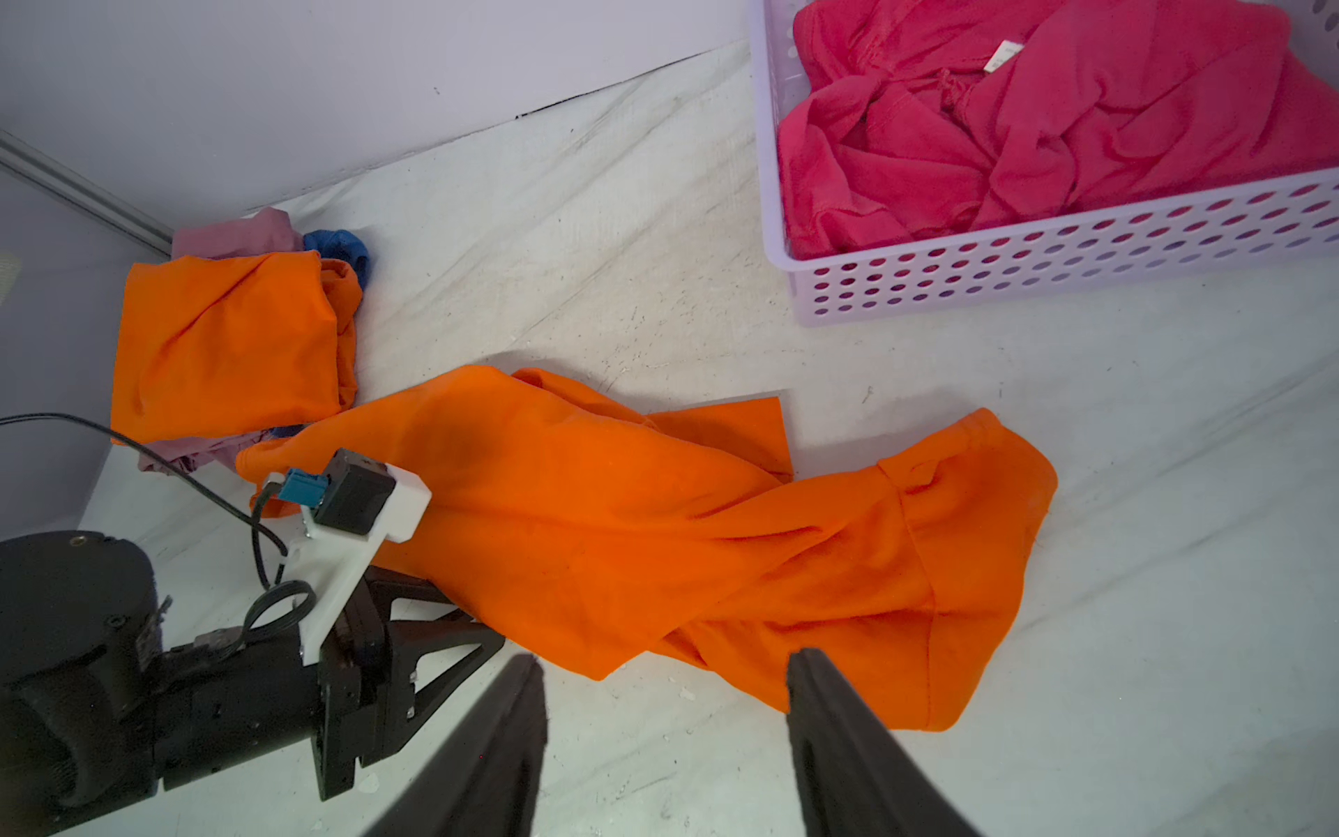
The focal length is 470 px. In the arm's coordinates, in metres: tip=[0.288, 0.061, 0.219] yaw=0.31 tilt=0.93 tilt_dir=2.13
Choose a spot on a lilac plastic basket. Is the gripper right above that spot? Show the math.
Lilac plastic basket: pixel (1211, 228)
Spot straight below the gripper: (773, 653)
Gap right in the picture ≈ 0.237 m
Gap up in the picture ≈ 0.181 m
Picture right, in the arm's axes = (cos(yaw), sin(yaw)) = (cos(0.31), sin(0.31)) = (0.952, 0.305)
Picture up, in the arm's axes = (-sin(yaw), cos(yaw)) = (-0.305, 0.952)
Move = gap right × picture right + gap up × picture up = 0.237 × (0.952, 0.305) + 0.181 × (-0.305, 0.952) = (0.170, 0.245) m
New position = tip + move = (0.288, 0.061) + (0.170, 0.245) = (0.458, 0.306) m
Distance to move = √(0.170² + 0.245²) = 0.298 m
Lined up (within 0.02 m)? 0.298 ≥ 0.02, so no
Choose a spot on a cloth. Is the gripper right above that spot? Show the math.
Cloth: pixel (621, 533)
Spot straight below the gripper: (773, 653)
Gap right in the picture ≈ -0.089 m
Gap up in the picture ≈ 0.064 m
Picture right, in the arm's axes = (cos(yaw), sin(yaw)) = (cos(0.31), sin(0.31)) = (0.952, 0.305)
Picture up, in the arm's axes = (-sin(yaw), cos(yaw)) = (-0.305, 0.952)
Move = gap right × picture right + gap up × picture up = -0.089 × (0.952, 0.305) + 0.064 × (-0.305, 0.952) = (-0.104, 0.034) m
New position = tip + move = (0.288, 0.061) + (-0.104, 0.034) = (0.184, 0.095) m
Distance to move = √((-0.104)² + 0.034²) = 0.109 m
Lined up (within 0.02 m)? 0.109 ≥ 0.02, so no
